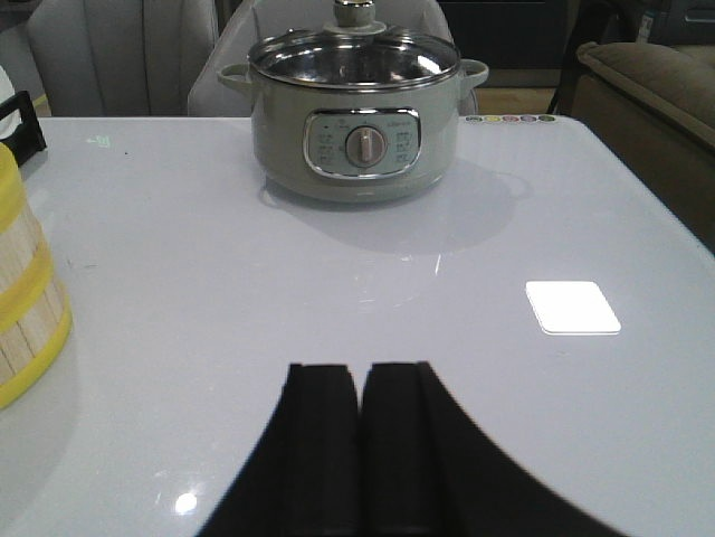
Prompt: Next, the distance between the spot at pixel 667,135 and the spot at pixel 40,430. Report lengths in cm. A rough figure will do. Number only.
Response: 130

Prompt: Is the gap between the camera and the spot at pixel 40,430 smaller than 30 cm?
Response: No

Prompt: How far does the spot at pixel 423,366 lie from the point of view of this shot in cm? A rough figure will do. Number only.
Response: 12

